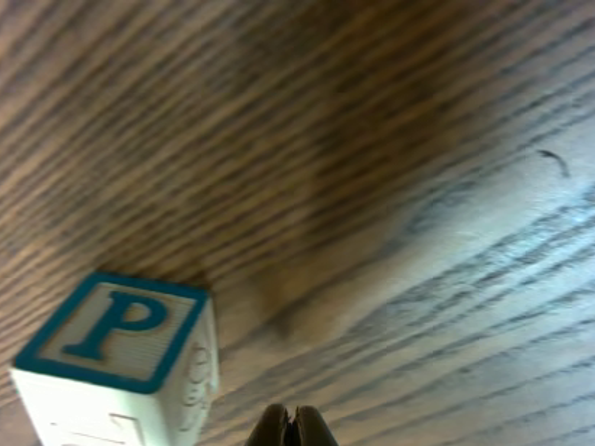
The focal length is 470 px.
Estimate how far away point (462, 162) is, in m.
0.077
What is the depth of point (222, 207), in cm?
9.1
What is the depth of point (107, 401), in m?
0.084
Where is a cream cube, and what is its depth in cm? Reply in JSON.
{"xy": [115, 367], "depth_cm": 8.7}
